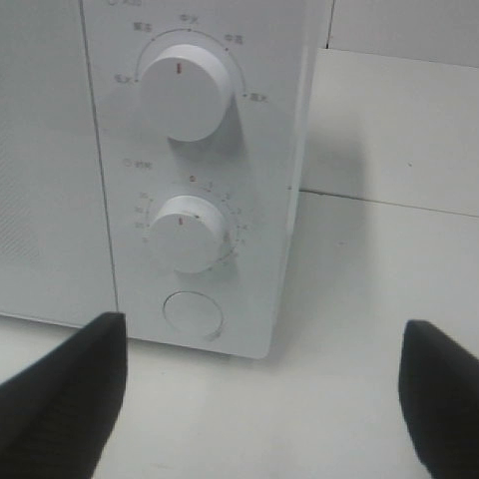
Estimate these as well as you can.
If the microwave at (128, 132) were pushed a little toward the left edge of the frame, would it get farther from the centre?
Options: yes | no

yes

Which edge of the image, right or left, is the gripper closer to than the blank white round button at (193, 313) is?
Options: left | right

right

